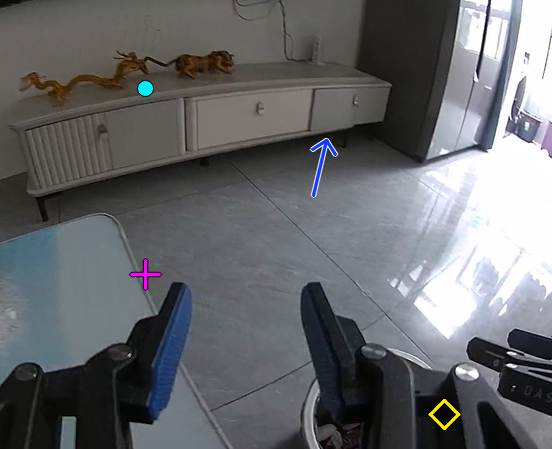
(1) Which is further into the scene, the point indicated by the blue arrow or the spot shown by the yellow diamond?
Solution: the point indicated by the blue arrow
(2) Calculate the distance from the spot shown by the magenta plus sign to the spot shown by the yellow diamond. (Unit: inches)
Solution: 36.6in
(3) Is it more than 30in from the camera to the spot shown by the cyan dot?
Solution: yes
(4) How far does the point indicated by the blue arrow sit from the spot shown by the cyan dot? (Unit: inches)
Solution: 42.0in
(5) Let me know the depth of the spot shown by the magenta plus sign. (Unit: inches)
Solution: 35.0in
